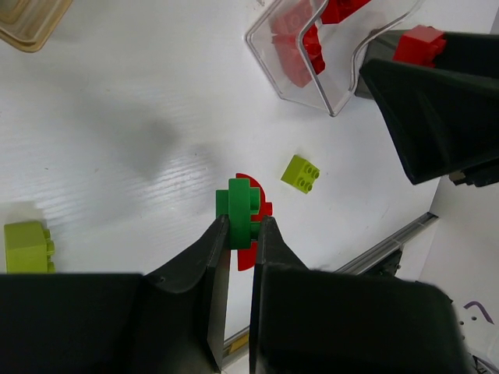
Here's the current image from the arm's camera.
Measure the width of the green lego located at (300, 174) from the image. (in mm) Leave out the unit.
34
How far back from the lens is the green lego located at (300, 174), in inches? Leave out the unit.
13
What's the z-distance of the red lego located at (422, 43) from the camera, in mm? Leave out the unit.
206
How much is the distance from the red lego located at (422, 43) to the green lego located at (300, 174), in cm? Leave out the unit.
16
